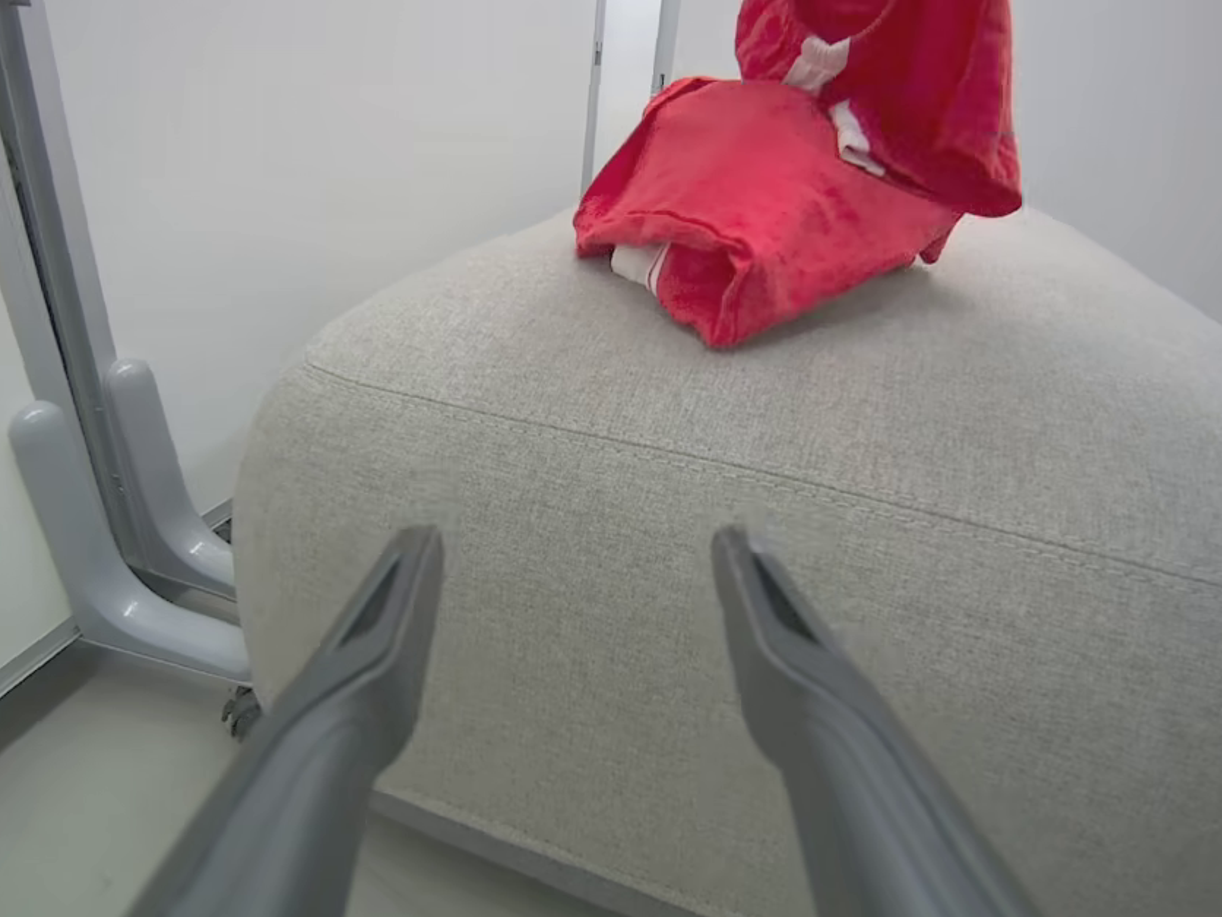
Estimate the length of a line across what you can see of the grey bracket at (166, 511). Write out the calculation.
Physical size: about 18.7 cm
Endpoints: (105, 373), (200, 589)
Apparent size = sqrt((200 - 105)^2 + (589 - 373)^2) = 236 px
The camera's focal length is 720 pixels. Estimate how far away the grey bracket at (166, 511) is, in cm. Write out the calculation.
Depth = focal length * physical size / apparent size = 720 * 18.7 / 236 = 57.1 cm
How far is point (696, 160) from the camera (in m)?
0.328
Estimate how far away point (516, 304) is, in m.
0.341
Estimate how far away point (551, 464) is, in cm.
27.8
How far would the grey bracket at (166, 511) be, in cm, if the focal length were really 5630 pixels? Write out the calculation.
Depth = focal length * physical size / apparent size = 5630 * 18.7 / 236 = 446.1 cm
